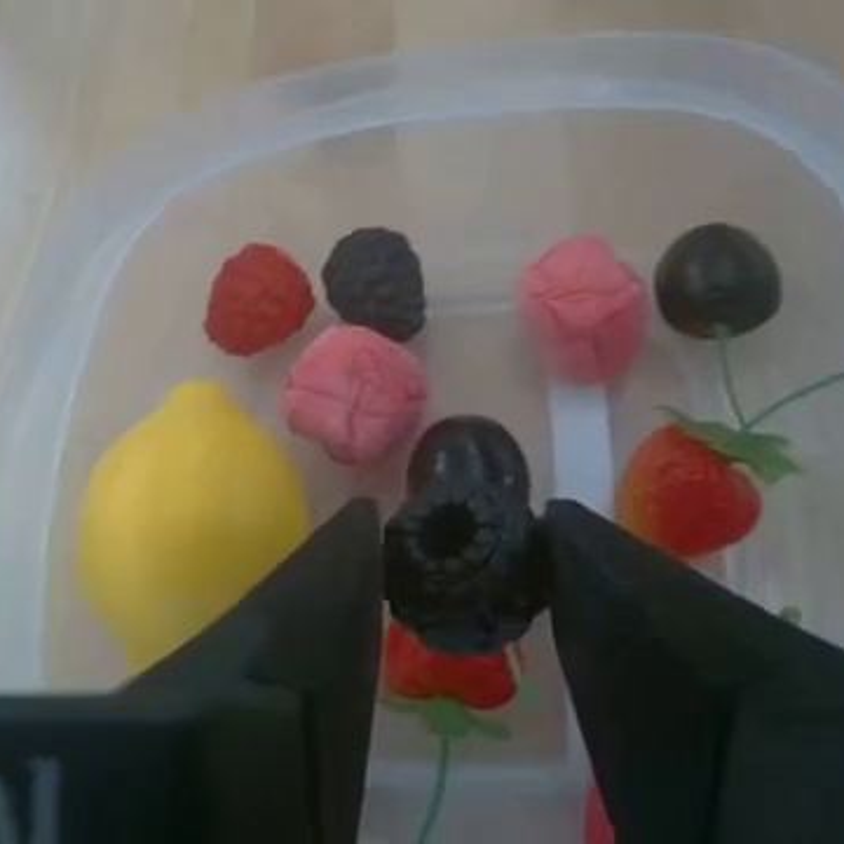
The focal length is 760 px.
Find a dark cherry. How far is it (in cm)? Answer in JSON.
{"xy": [718, 280], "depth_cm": 15.9}
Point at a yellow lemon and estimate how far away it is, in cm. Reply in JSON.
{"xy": [191, 516], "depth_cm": 13.7}
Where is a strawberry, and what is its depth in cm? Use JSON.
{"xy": [688, 484], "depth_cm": 14.4}
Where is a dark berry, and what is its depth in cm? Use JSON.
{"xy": [465, 528], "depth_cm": 10.1}
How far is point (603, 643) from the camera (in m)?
0.08
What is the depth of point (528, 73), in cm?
22.2
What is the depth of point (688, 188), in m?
0.20
